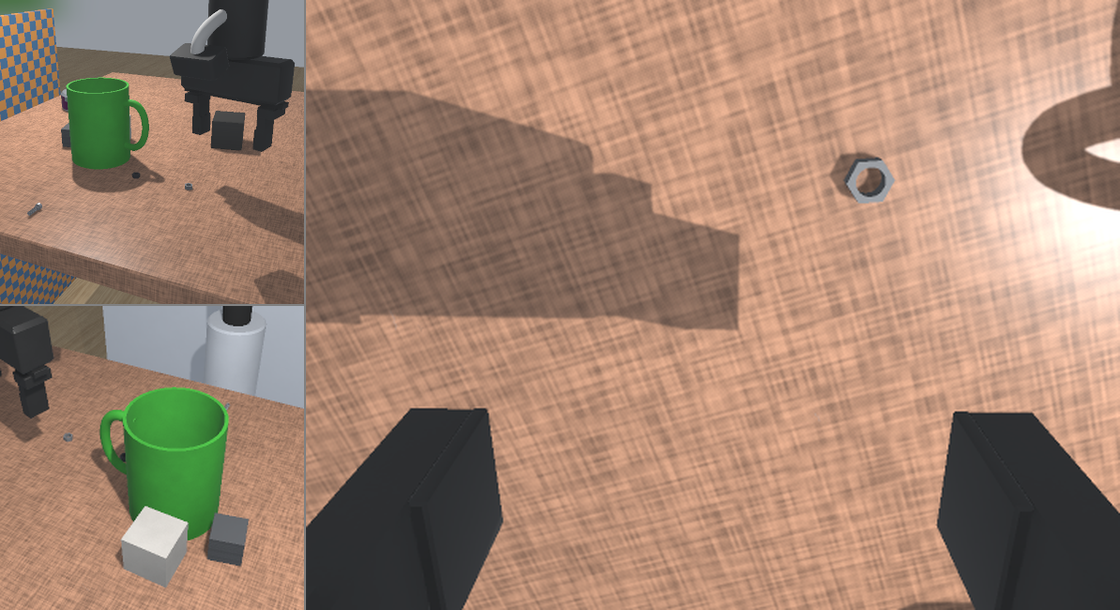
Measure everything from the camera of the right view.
the nut at pixel (x=883, y=186) depth - 155 mm
point (x=1070, y=188) range from camera - 157 mm
camera range to point (x=854, y=596) - 202 mm
point (x=442, y=332) depth estimate - 176 mm
